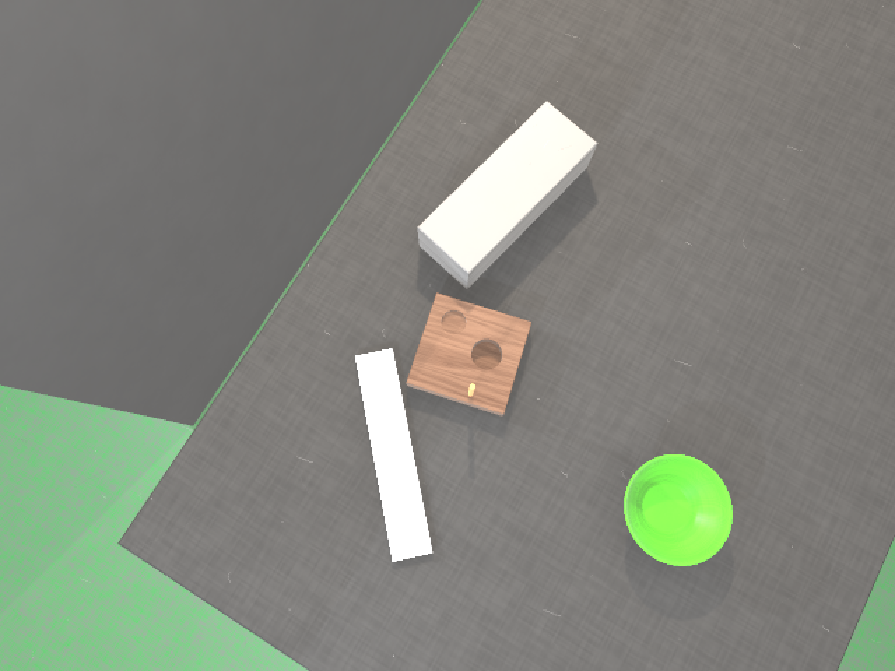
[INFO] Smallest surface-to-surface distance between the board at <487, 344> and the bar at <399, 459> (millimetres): 6
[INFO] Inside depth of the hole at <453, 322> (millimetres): 4
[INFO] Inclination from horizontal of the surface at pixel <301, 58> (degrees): 90
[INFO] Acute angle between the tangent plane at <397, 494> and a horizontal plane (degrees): 0
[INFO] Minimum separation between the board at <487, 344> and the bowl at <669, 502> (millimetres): 112
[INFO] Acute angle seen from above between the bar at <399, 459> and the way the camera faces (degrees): 12
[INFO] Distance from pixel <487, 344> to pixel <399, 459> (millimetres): 124
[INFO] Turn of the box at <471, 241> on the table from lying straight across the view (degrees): 46
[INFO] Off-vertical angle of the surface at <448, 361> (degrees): 90
